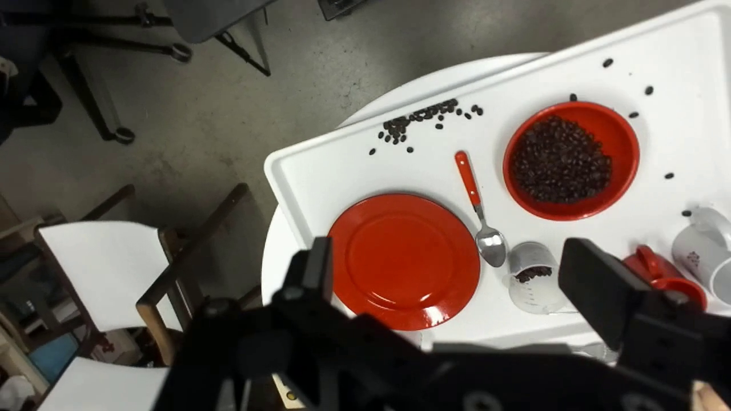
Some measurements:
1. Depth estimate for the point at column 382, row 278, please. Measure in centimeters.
73.9 cm.
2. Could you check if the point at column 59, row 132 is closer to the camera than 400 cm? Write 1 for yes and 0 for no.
1
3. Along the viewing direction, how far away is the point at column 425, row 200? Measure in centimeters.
65.8 cm.
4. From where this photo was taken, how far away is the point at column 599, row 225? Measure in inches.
24.8 in.
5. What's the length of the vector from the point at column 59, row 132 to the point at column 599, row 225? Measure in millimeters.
2006 mm.
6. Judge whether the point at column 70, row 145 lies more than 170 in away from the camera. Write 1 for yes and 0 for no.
0
